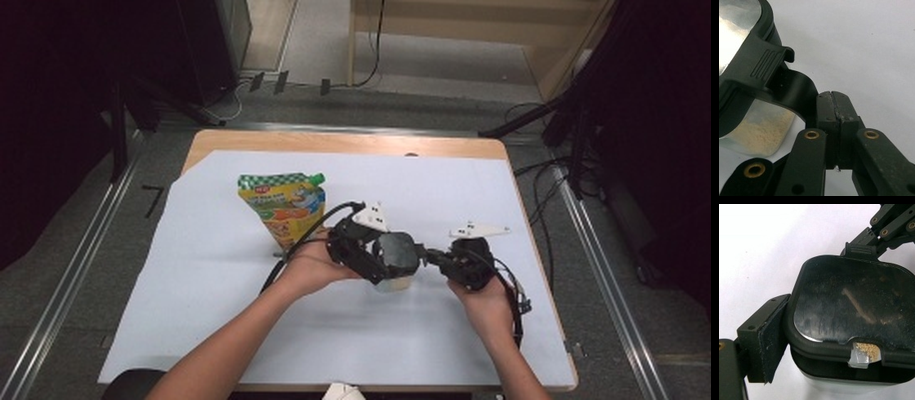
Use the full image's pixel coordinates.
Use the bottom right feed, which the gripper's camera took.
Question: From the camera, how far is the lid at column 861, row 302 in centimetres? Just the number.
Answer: 8.5

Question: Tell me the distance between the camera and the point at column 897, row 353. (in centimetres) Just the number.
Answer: 7.0

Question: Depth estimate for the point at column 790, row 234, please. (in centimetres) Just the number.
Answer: 26.0

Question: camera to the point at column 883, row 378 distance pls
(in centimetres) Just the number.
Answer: 8.0

